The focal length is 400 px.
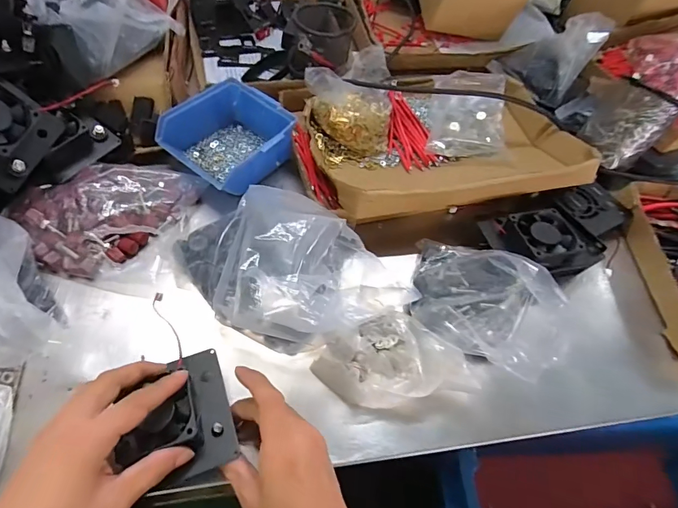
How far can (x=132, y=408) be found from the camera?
10.52 inches

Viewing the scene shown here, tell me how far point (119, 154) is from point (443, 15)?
563 millimetres

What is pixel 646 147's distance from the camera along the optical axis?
21.97 inches

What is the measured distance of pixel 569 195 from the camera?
0.538 m

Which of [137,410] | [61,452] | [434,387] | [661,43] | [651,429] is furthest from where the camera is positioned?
[651,429]

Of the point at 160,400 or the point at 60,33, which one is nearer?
the point at 160,400

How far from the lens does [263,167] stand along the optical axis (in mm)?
485

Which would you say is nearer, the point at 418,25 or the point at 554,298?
the point at 554,298

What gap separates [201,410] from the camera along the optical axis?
0.326 meters

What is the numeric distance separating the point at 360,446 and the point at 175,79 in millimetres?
510

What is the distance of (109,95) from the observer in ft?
1.571

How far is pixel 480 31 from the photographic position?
70.9cm

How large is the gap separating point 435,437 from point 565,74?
573mm

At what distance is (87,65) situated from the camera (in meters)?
0.453

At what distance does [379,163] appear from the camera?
21.20 inches

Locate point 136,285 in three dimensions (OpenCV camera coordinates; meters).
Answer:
(-0.214, 0.034, 0.406)

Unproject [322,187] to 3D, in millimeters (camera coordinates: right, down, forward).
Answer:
(-22, -84, 505)

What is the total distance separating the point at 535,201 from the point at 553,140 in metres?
0.101

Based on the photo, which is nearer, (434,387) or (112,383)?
(112,383)

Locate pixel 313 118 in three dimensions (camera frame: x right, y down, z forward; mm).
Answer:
(-36, -186, 550)

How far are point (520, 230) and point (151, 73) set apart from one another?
0.501m

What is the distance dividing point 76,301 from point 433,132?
1.567 feet

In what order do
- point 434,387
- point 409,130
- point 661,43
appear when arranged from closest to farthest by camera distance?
point 434,387, point 409,130, point 661,43
